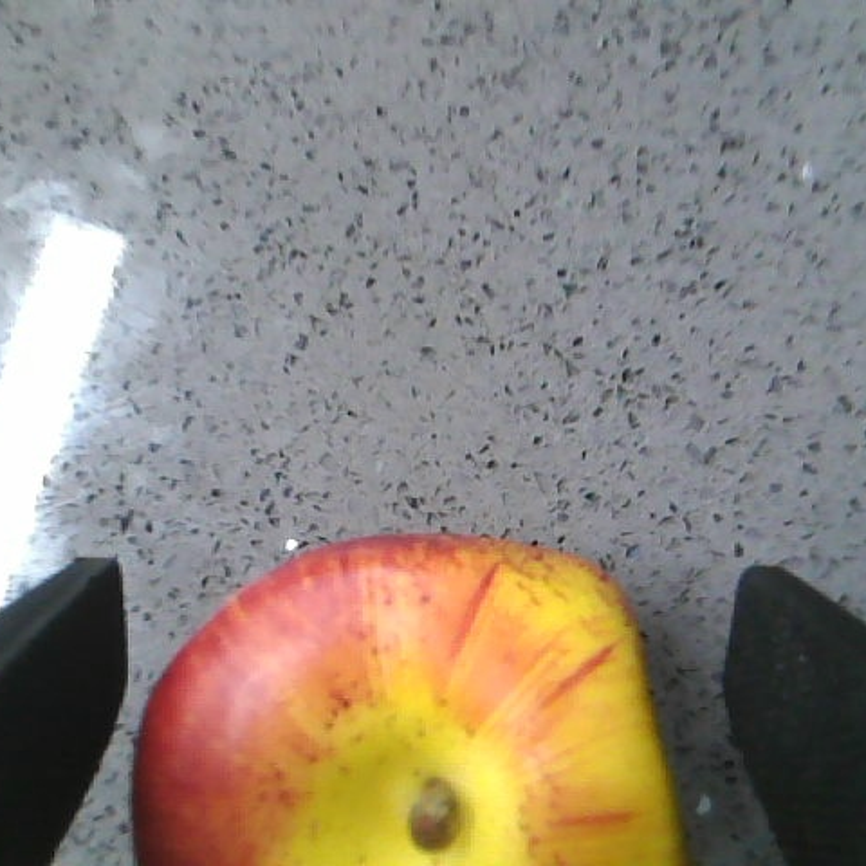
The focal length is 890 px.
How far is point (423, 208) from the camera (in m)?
0.178
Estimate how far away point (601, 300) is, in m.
0.173
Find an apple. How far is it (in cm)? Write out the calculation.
Location: (406, 699)
Edges: (150, 700), (650, 700)
Size in pixels = 650 − 150 = 500 px
Actual size ≈ 5.7 cm
Depth = focal length × actual size / size in pixels = 890 × 5.7 / 500 = 10.1 cm
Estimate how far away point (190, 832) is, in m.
0.093
